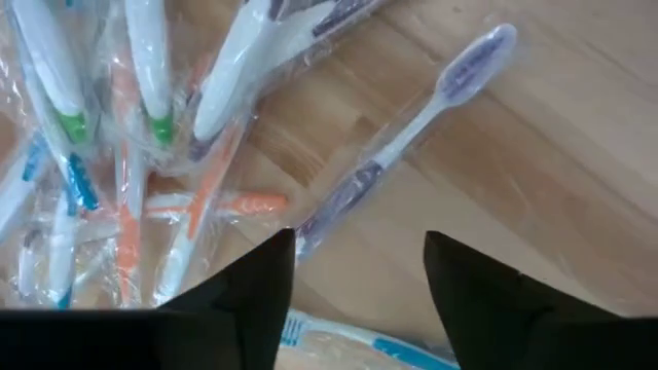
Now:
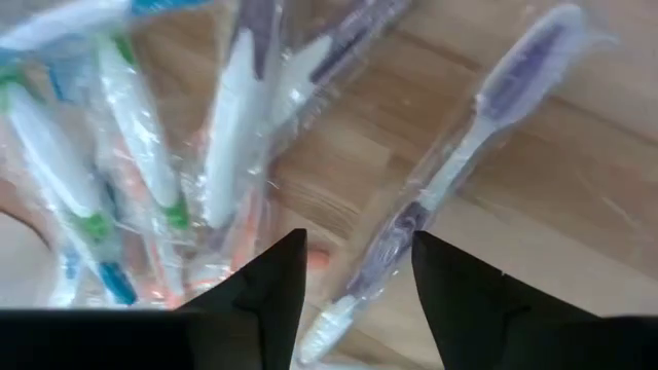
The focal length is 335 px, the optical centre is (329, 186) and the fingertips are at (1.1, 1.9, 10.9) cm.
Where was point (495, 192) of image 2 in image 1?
[435, 161]
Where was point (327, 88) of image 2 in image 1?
[323, 44]
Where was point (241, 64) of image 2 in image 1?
[260, 2]
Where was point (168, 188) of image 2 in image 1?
[161, 101]
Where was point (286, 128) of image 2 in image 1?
[280, 72]
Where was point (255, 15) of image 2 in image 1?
out of view
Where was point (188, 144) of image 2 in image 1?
[189, 66]
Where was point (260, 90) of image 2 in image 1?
[270, 31]
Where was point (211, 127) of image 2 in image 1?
[217, 53]
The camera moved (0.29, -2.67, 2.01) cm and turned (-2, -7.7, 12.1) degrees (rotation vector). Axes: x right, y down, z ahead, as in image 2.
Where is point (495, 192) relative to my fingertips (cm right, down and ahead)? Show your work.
Match in image 1: (435, 161)
Lens distortion: small
With the camera's turn undone = (435, 161) rotated by (2, 7.7, -12.1) degrees = (478, 120)
Disparity in y = 120 - 192 = -72 px
Pixels from centre = 120 - 186 = -66 px
Depth = (focal length * move down - pixels from centre * move ahead) / disparity = (335 * (-2.67) - (-66) * 2.01) / (-72) = (-894.45 - (-132.66)) / (-72) = -761.79 / (-72) = 10.6 cm
Right of the camera = (x - centre x) * depth / focal length = (495 - 329) * 10.6 / 335 = 5.3 cm
Down from the camera = (y - centre y) * depth / focal length = (192 - 186) * 10.6 / 335 = 0.2 cm
From the fingertips = (right, down, depth) - fingertips = (5.3, 0.2, 10.6) - (1.1, 1.9, 10.9) = (4.2, -1.7, -0.3) cm
Would closing now pinch that exact spot? maybe
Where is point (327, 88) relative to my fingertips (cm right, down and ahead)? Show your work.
Match in image 1: (323, 44)
Lens distortion: small
With the camera's turn undone = (323, 44) rotated by (2, 7.7, -12.1) degrees = (337, 30)
Disparity in y = 30 - 88 = -58 px
Pixels from centre = 30 - 186 = -156 px
Depth = (focal length * move down - pixels from centre * move ahead) / disparity = (335 * (-2.67) - (-156) * 2.01) / (-58) = (-894.45 - (-313.56)) / (-58) = -580.89 / (-58) = 10.0 cm
Right of the camera = (x - centre x) * depth / focal length = (327 - 329) * 10.0 / 335 = -0.1 cm
Down from the camera = (y - centre y) * depth / focal length = (88 - 186) * 10.0 / 335 = -2.9 cm
From the fingertips = (right, down, depth) - fingertips = (-0.1, -2.9, 10.0) - (1.1, 1.9, 10.9) = (-1.2, -4.8, -0.9) cm
Would closing now pinch that exact spot? no
